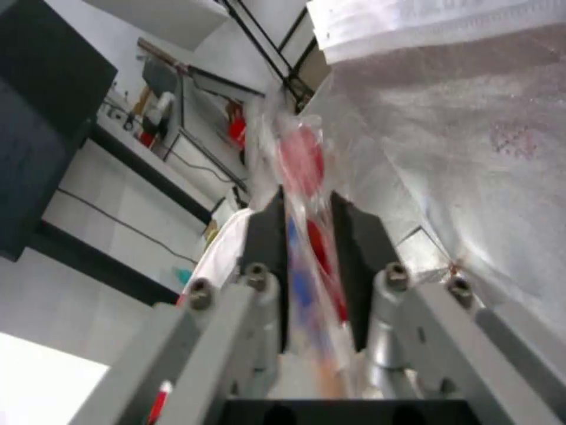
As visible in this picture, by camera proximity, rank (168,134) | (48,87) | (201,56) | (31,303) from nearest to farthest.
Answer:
(31,303) → (48,87) → (168,134) → (201,56)

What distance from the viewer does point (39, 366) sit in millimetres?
655

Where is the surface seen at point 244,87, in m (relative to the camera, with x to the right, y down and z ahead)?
(-0.354, -0.824, 2.513)

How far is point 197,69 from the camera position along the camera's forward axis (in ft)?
7.541

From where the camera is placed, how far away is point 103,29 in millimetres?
2118

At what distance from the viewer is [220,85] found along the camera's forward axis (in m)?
2.366

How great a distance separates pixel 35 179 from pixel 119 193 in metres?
0.539

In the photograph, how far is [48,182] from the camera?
2.103 feet

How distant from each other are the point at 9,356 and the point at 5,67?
0.548 m

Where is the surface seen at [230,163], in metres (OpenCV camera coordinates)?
(-0.407, -0.273, 2.142)

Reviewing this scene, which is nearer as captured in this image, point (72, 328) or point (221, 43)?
point (72, 328)

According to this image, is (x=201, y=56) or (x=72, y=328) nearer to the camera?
(x=72, y=328)

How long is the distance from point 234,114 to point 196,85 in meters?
0.405

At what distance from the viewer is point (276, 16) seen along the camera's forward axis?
9.643 ft

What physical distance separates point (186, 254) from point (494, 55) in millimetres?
1269

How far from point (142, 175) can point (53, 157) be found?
0.528 m

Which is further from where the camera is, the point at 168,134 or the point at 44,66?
the point at 168,134

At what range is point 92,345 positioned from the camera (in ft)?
2.356

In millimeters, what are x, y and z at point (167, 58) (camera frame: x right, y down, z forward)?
(-962, -939, 2313)

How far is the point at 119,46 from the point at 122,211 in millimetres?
1572

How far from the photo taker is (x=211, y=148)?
6.660ft

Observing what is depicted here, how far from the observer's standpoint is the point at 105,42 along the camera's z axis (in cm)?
213.8

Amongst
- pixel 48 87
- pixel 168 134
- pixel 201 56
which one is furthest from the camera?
pixel 201 56
